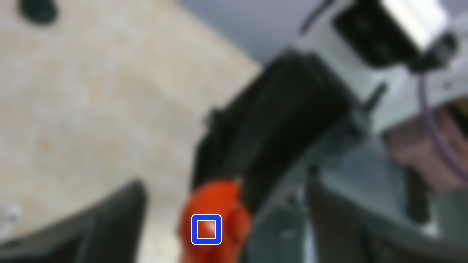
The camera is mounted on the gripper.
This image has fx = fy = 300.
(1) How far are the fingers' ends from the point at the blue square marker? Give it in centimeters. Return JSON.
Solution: {"value_cm": 2.6}
